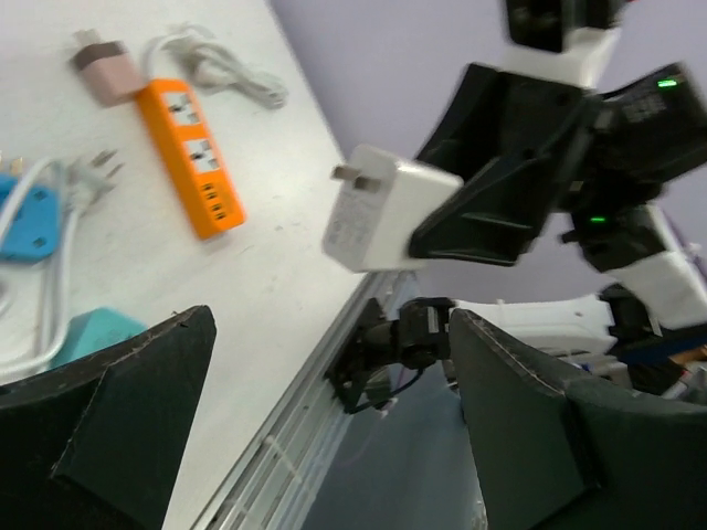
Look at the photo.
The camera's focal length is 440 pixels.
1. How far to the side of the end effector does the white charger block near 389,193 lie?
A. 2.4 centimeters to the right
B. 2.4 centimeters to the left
A
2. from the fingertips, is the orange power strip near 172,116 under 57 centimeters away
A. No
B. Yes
B
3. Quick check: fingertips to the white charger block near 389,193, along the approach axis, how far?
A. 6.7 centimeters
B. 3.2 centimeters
A
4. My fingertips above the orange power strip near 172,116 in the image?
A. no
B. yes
A
